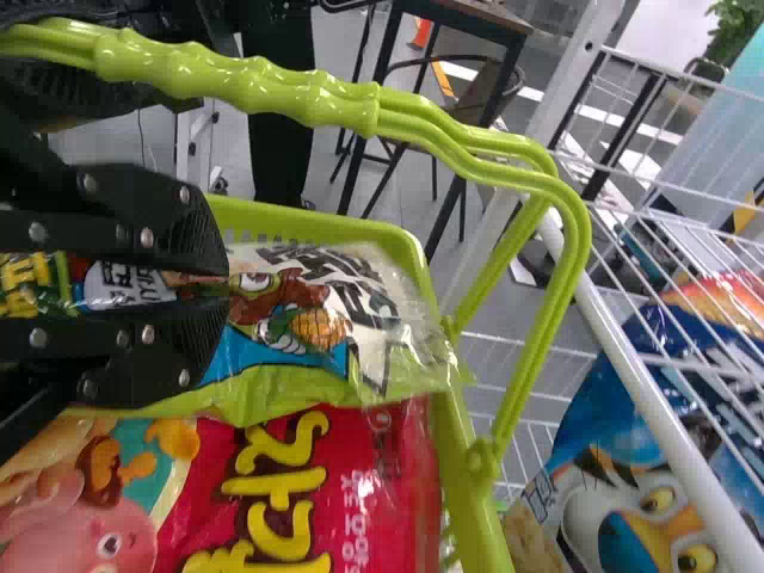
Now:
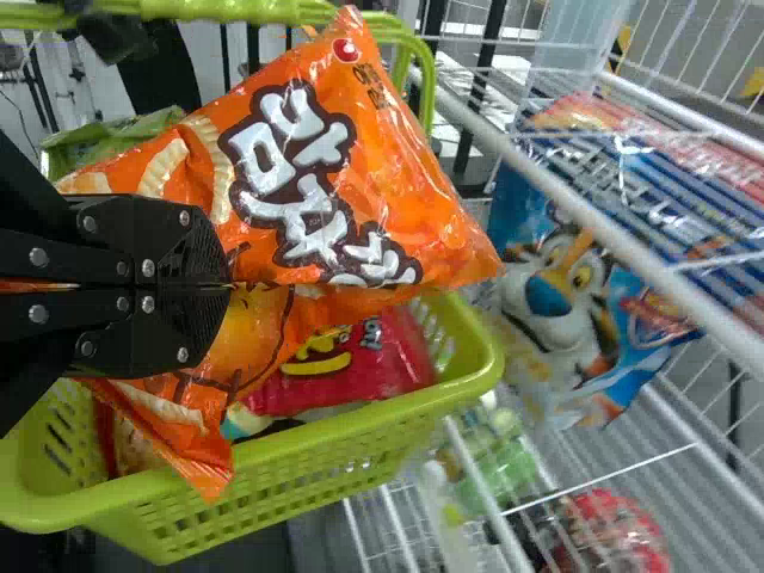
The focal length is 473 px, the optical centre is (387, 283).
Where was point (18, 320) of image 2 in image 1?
on the gripper
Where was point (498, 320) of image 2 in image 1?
[551, 546]
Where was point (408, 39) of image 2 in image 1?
[536, 204]
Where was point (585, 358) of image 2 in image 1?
out of view
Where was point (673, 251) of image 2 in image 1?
out of view
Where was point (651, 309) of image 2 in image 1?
out of view
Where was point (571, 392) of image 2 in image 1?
out of view
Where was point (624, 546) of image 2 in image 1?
out of view
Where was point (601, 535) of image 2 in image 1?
out of view
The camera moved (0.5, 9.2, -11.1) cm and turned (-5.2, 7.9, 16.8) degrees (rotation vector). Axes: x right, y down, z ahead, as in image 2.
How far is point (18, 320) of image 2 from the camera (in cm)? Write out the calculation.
In image 1: it moves with the camera, so can't triangulate
Depth ≈ 9.2 cm
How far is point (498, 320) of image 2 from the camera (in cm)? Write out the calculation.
In image 1: (551, 546)
Lens distortion: small
Without the rotation = (551, 546) rotated by (5.2, -7.9, -16.8) degrees = (533, 439)
Disparity in y = 439 − 320 = 119 px
Pixels from centre = 439 − 283 = 156 px
Depth = (focal length × move down − pixels from centre × move ahead) ÷ disparity = (473 × 9.2 − 156 × (-11.1)) ÷ 119 = (4351.6 − (-1731.6)) ÷ 119 = 6083.2 ÷ 119 = 51.1 cm
